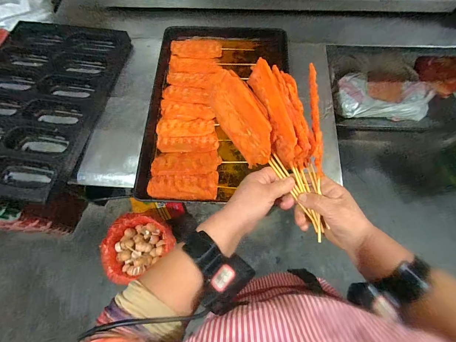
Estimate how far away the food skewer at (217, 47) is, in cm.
82.5
